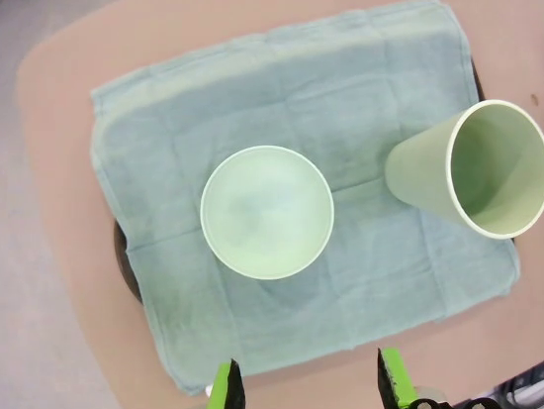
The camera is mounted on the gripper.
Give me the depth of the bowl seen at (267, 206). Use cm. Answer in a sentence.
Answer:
From the look of it, the bowl seen at (267, 206) is 34.6 centimetres from the camera.
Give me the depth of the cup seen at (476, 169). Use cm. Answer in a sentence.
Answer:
From the look of it, the cup seen at (476, 169) is 27.9 centimetres from the camera.
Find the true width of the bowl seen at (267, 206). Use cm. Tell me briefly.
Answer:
The width of the bowl seen at (267, 206) is 11.5 centimetres.
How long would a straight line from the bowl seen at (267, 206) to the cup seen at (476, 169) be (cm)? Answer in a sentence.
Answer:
The distance of the bowl seen at (267, 206) from the cup seen at (476, 169) is about 19.7 centimetres.
